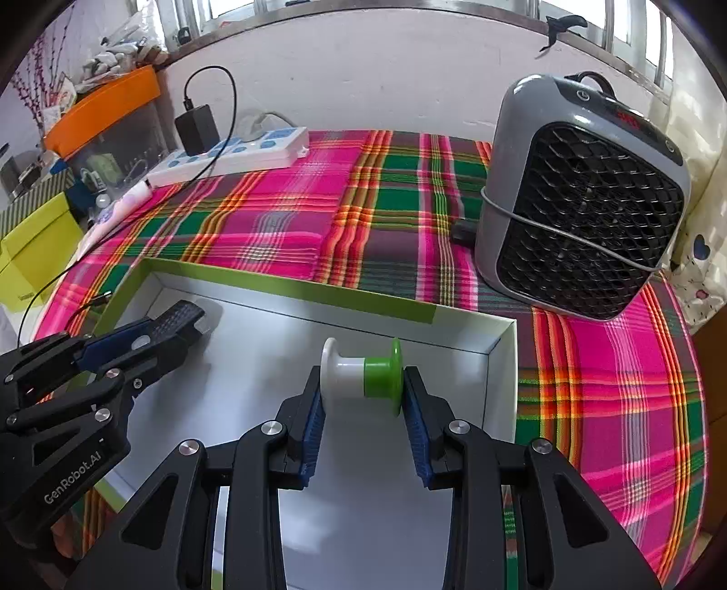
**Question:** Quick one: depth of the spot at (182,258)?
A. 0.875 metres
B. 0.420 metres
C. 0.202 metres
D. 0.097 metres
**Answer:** C

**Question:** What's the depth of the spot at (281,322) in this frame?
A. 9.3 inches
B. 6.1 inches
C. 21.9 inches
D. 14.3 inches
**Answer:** B

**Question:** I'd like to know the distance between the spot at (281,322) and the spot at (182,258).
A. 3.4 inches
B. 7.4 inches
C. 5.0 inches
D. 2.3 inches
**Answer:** C

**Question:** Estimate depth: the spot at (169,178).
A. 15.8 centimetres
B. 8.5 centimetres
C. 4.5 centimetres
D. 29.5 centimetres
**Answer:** D

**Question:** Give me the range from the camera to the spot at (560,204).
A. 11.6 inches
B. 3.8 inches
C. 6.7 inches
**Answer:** B

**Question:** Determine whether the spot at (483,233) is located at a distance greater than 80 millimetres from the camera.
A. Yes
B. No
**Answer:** A

